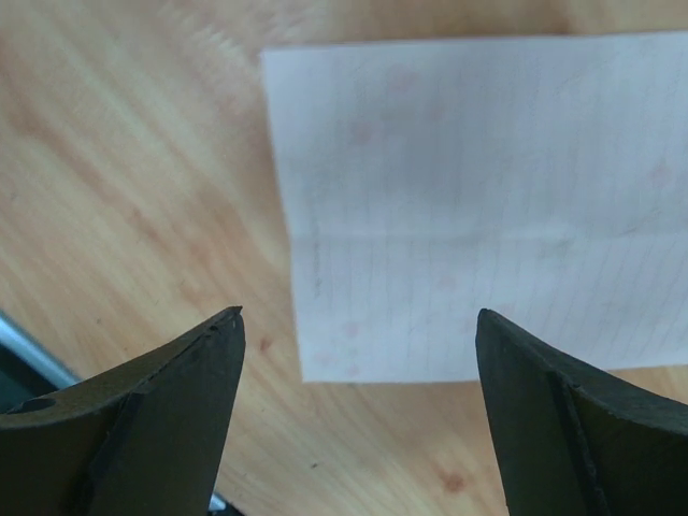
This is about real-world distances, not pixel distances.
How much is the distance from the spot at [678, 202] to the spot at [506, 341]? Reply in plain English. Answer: Between the spot at [678, 202] and the spot at [506, 341], the distance is 10.8 centimetres.
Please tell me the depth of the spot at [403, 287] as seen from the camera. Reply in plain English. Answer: The estimated depth of the spot at [403, 287] from the camera is 19.3 centimetres.
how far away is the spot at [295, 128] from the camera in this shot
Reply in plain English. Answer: In camera coordinates, the spot at [295, 128] has a depth of 16.6 centimetres.
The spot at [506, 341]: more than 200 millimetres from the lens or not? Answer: no
